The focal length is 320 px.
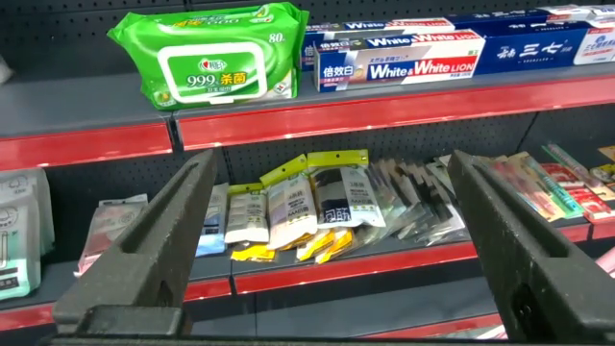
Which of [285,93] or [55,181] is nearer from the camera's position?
[285,93]

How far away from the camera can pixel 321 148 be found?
84.1 cm

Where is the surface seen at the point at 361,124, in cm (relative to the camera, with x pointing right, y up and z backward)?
(7.8, 6.6, -42.3)

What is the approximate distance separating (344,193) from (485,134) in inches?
19.99

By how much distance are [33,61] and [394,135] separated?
777mm

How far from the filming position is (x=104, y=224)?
735mm

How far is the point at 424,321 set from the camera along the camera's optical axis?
3.128ft

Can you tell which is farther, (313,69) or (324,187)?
(324,187)

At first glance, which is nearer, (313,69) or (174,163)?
(313,69)

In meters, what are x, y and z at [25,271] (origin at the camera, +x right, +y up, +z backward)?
(-0.574, -0.203, -0.659)

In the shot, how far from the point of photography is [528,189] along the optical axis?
80.9cm

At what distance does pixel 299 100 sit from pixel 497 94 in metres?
0.280

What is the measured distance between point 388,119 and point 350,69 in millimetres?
84

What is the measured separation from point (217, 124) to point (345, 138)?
49.3 cm

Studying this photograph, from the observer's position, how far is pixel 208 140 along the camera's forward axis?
0.407m

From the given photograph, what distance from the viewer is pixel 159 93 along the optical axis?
386mm

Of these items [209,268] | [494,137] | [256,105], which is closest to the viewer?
[256,105]

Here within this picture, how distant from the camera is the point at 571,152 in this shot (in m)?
0.971

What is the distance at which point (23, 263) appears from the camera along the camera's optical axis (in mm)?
662

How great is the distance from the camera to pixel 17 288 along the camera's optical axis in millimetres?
652

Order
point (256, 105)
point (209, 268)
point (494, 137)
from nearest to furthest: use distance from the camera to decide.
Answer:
point (256, 105) → point (209, 268) → point (494, 137)

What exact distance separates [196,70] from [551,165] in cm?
100.3

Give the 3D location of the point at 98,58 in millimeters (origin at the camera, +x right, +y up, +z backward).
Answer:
(-348, 197, -538)
